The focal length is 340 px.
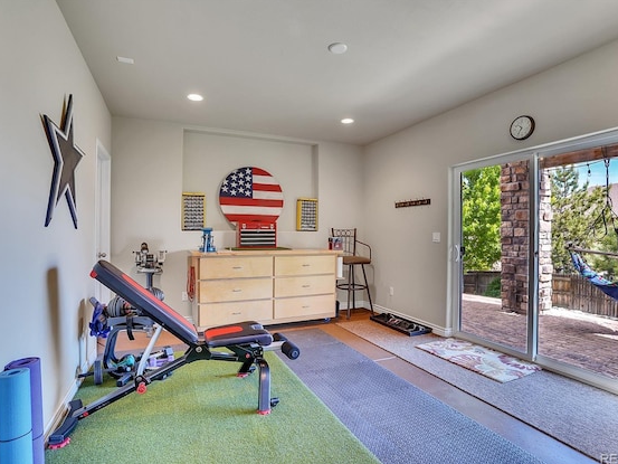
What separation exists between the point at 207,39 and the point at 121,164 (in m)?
2.28

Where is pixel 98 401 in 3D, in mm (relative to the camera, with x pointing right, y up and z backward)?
(-1258, -1018, -2055)

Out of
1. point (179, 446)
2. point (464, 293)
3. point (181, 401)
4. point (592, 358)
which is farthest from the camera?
point (464, 293)

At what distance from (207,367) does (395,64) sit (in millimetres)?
2964

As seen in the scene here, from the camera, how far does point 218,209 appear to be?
4554mm

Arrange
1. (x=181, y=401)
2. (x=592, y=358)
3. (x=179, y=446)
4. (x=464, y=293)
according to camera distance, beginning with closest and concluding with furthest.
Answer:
(x=179, y=446) → (x=181, y=401) → (x=592, y=358) → (x=464, y=293)

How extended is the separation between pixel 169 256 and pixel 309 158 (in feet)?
7.92

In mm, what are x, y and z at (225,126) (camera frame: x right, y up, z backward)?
(-1081, 1359, -4387)

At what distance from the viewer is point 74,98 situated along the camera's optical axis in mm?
2421

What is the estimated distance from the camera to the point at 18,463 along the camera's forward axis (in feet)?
4.48

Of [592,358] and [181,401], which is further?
[592,358]

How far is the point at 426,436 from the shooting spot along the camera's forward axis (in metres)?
1.95

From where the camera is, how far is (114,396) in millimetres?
2085

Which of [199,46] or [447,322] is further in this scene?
[447,322]

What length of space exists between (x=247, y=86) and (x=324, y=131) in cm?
162

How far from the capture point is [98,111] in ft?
10.7

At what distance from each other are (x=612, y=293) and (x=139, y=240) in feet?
15.1

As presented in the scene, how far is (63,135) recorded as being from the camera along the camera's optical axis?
207cm

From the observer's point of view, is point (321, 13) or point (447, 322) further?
point (447, 322)

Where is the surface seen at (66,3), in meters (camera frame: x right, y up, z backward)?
(-1.43, 1.35, -2.02)

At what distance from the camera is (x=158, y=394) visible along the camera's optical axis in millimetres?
2427

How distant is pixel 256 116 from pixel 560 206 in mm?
3208

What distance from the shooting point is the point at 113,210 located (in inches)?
157
